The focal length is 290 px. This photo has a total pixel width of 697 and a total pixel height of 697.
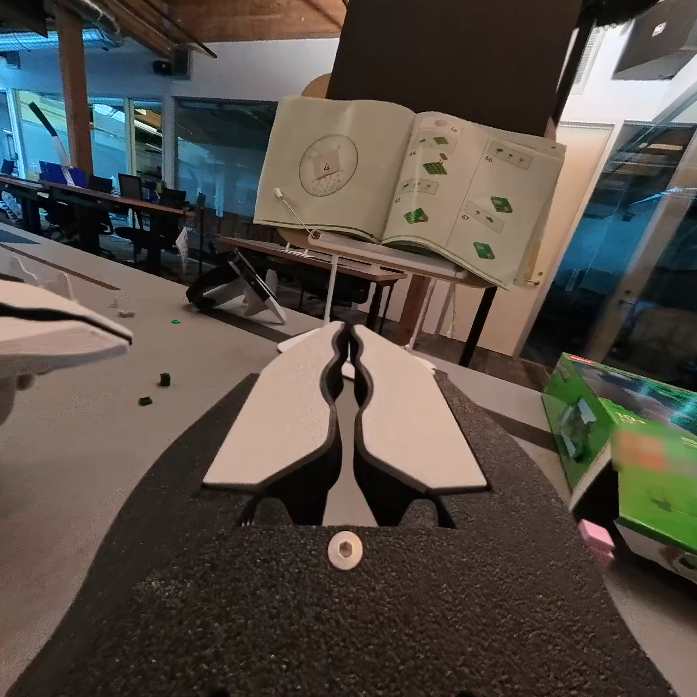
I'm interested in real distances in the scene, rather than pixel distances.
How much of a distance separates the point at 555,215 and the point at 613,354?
1544 mm

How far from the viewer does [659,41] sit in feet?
7.506

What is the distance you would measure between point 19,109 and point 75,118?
2.251 metres

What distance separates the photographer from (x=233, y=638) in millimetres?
40

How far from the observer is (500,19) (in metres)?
0.364

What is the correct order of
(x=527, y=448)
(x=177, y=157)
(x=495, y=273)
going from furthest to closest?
(x=177, y=157)
(x=495, y=273)
(x=527, y=448)

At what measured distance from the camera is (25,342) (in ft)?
0.389

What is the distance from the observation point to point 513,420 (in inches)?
14.77

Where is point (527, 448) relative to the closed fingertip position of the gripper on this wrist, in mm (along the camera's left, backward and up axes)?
(-194, -175, -118)

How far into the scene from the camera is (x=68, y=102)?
362.5 cm

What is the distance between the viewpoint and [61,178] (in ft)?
9.308

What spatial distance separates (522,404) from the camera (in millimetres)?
425

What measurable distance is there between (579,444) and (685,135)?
4.091m

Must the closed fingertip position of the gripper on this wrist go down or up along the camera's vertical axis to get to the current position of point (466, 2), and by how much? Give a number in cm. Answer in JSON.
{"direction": "up", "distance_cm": 42.7}

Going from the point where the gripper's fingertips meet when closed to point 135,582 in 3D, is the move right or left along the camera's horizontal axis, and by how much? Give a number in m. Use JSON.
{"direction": "left", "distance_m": 0.036}

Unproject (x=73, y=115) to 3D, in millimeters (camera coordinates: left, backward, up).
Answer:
(3435, -3653, 2914)

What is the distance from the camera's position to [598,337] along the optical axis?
3.043 meters

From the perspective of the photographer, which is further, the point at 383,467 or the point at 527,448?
the point at 527,448

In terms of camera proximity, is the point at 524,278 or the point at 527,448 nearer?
the point at 527,448

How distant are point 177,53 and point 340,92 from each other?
6137mm

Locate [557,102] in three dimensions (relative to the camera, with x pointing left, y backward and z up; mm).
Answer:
(-820, -1146, 964)

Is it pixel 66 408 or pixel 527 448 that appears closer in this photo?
pixel 66 408

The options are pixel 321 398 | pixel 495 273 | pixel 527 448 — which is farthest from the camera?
pixel 495 273

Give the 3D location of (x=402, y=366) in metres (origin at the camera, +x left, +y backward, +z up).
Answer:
(-0.018, -0.099, -0.006)

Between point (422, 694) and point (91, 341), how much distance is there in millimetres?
170

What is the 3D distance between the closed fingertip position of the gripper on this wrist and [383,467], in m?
0.085

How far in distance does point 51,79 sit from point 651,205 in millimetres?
7954
